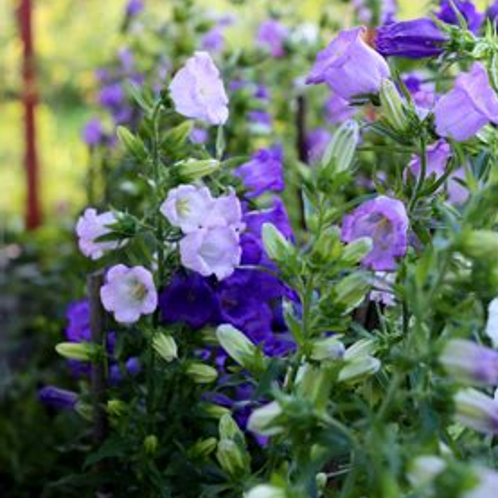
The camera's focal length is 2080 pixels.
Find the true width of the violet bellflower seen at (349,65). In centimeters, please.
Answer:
4.6 cm, roughly.
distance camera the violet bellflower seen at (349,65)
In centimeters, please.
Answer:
It's about 132.6 cm away.
